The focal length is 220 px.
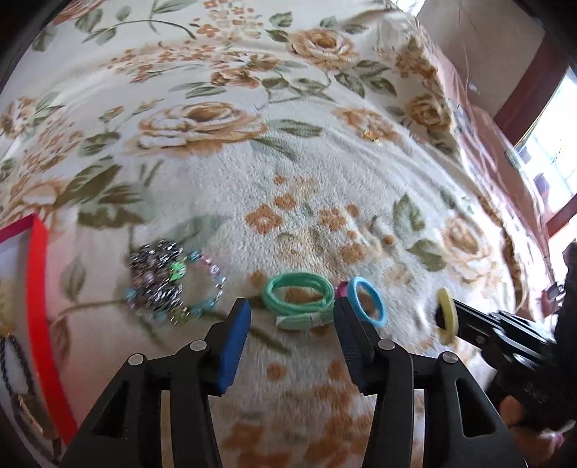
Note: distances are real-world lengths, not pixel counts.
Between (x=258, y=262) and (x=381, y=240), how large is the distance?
0.380 feet

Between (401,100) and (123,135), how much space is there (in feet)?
2.001

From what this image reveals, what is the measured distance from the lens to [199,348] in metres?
0.072

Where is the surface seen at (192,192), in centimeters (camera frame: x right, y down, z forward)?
(-8.4, -4.5, 17.3)

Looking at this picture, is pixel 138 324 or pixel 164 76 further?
pixel 164 76

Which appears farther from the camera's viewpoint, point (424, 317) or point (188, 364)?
point (424, 317)

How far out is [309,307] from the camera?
0.137 m

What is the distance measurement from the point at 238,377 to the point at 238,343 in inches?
1.86

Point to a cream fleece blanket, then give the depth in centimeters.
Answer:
[296,187], 20.2 centimeters

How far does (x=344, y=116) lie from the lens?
1.043 ft

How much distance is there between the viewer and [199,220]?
0.162 meters

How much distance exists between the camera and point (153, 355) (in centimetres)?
10.8

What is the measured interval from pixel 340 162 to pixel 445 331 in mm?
211

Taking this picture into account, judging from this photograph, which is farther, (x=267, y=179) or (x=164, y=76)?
(x=164, y=76)

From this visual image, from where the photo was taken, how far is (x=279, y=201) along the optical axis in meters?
0.190

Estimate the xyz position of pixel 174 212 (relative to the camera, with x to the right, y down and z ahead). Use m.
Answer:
(-0.094, -0.026, 0.160)

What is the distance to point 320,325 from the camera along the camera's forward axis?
0.438 ft

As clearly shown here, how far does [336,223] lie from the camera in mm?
194
